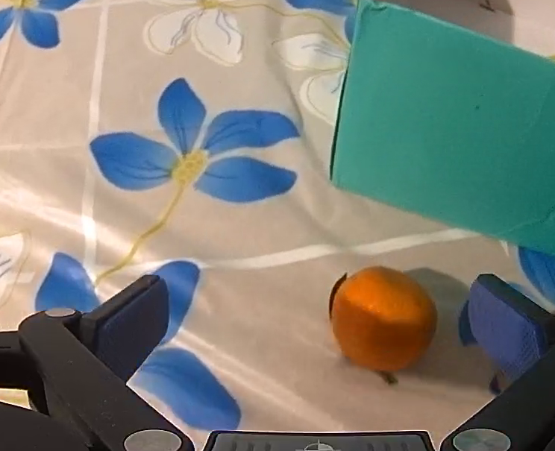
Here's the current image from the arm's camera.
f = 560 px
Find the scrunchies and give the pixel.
The camera can't see the scrunchies from here.
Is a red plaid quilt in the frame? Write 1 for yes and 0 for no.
0
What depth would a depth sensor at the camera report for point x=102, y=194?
27cm.
